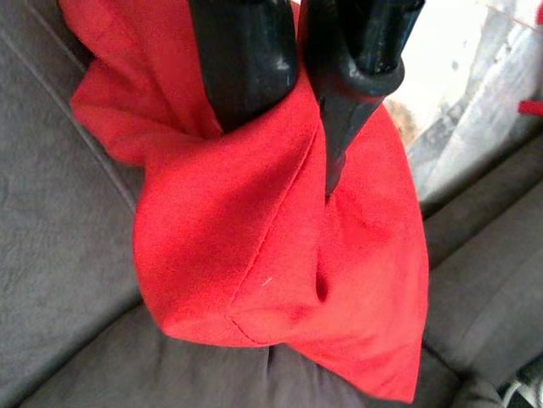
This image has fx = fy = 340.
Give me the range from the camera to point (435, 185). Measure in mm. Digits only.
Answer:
1063
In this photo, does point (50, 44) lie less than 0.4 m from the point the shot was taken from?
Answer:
yes
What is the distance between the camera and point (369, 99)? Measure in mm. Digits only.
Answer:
60
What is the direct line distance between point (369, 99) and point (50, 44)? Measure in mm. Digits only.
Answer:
180
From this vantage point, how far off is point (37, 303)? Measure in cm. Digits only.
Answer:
16.3
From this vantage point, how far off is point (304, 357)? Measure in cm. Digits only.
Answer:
19.2
